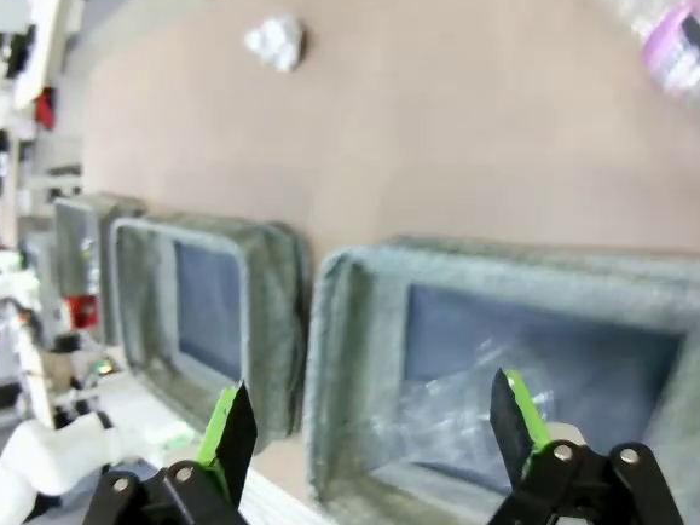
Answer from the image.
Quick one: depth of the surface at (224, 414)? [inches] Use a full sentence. As far as I can tell, the surface at (224, 414) is 5 inches from the camera.
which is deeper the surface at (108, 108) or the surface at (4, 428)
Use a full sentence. Between the surface at (108, 108) and the surface at (4, 428), the greater distance from the camera belongs to the surface at (4, 428).
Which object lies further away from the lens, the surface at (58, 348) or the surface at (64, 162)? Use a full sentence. Comparing how far the surface at (58, 348) and the surface at (64, 162) are from the camera, the farther is the surface at (64, 162).
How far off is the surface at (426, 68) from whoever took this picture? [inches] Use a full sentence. The depth of the surface at (426, 68) is 13 inches.
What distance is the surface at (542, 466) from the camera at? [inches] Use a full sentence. From the lens, the surface at (542, 466) is about 4 inches away.
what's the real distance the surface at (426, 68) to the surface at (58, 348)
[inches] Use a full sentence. The surface at (426, 68) and the surface at (58, 348) are 90 inches apart.
